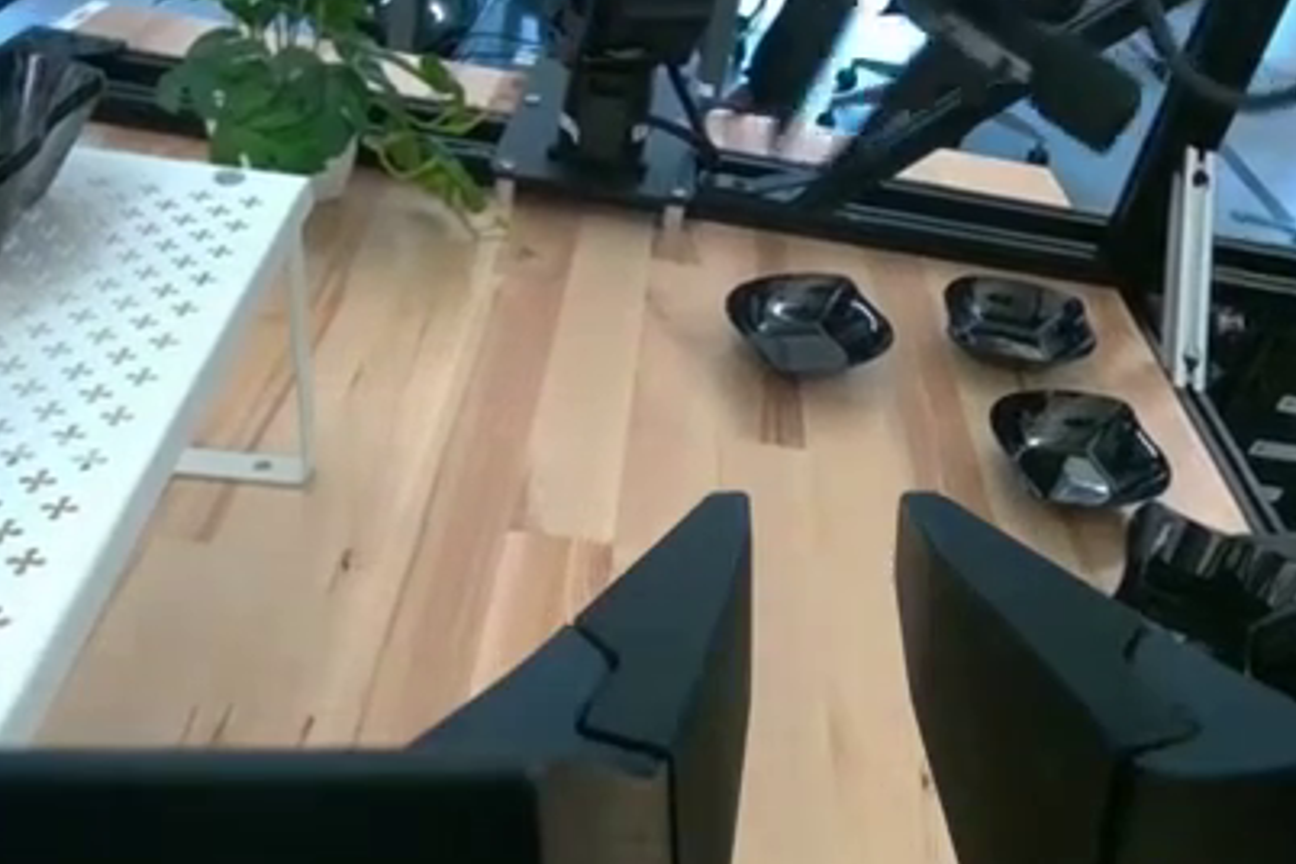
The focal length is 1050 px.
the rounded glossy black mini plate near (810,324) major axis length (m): 0.082
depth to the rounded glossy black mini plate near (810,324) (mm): 547
